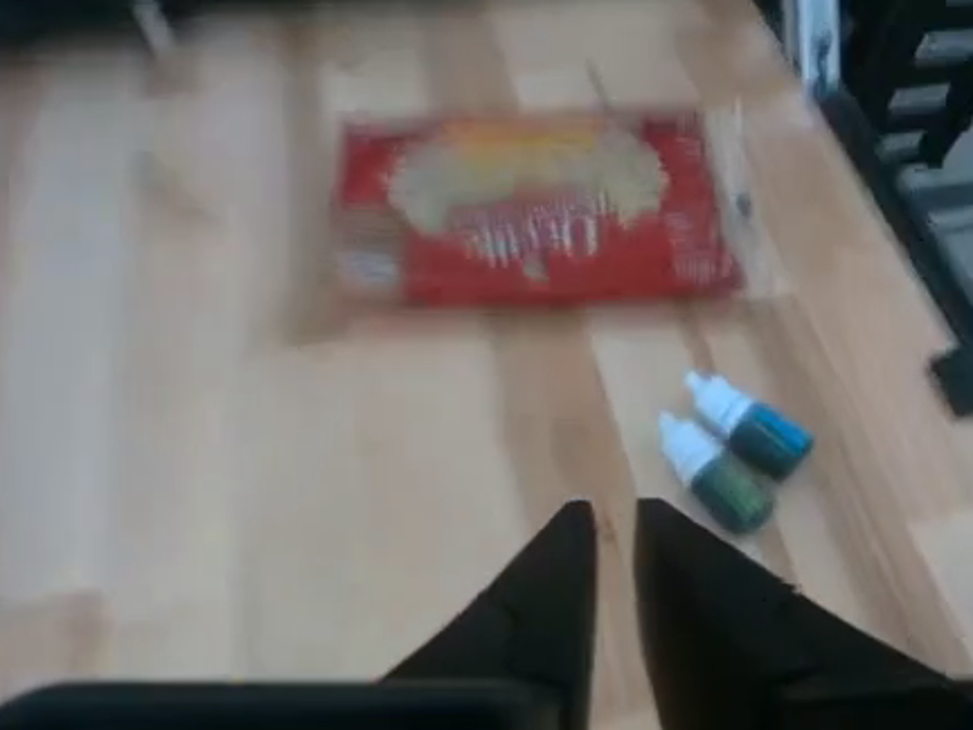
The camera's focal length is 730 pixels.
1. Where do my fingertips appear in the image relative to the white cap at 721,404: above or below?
Below.
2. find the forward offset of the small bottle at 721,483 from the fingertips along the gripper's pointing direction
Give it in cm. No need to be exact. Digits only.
12
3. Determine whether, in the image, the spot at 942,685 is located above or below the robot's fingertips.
Below.
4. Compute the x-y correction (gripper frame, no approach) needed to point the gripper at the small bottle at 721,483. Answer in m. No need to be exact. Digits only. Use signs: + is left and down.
(-0.05, 0.05)
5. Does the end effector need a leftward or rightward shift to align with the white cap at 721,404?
right
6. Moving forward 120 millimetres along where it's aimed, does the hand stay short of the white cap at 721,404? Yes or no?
Yes.
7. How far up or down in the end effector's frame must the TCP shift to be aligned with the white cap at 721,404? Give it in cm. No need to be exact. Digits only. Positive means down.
4
